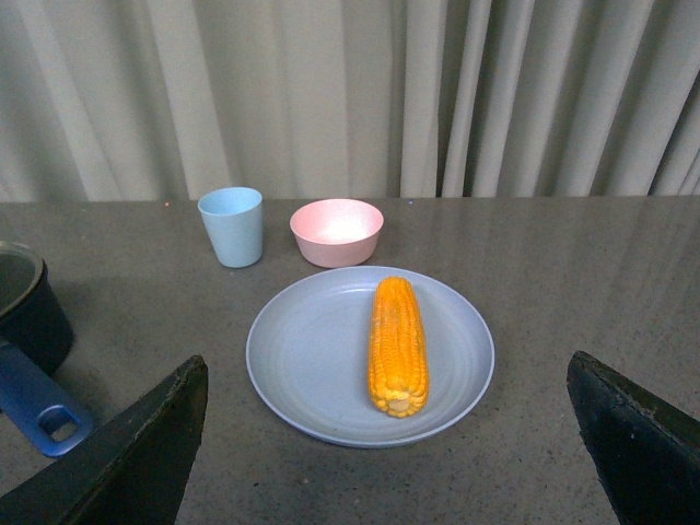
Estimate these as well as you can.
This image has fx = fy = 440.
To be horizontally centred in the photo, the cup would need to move right.
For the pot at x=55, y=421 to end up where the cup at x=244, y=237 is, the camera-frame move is 5.3 cm to the right, 13.0 cm up and 26.1 cm forward.
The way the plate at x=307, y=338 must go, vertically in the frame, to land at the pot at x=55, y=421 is down.
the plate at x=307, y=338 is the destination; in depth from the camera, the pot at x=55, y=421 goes farther
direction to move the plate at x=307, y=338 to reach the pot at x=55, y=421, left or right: left
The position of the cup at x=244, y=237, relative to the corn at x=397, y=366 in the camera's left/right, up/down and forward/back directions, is 16.4 cm to the left, 11.4 cm up and 18.0 cm forward.
